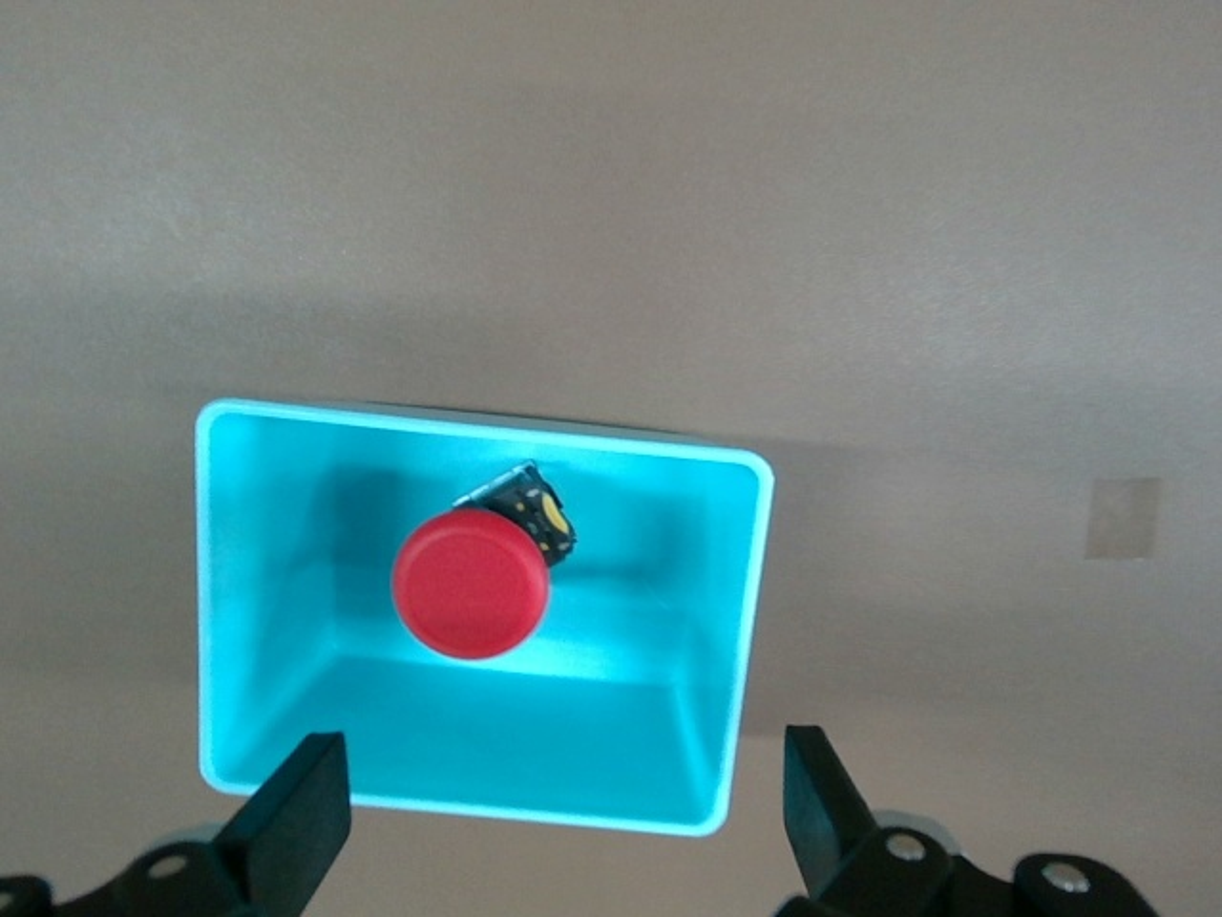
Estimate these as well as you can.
[request] Before I pick it up, is the blue bin at (600, 725) wider than 400 millimetres?
A) Yes
B) No
[reply] B)
[request] Let's figure out how wide the red cap at (468, 581) is.
A) 73 millimetres
B) 249 millimetres
C) 135 millimetres
D) 40 millimetres
[reply] D)
[request] In terms of depth, which comes first from the camera: the blue bin at (600, 725) or the red cap at (468, 581)?
A) the red cap
B) the blue bin
[reply] A)
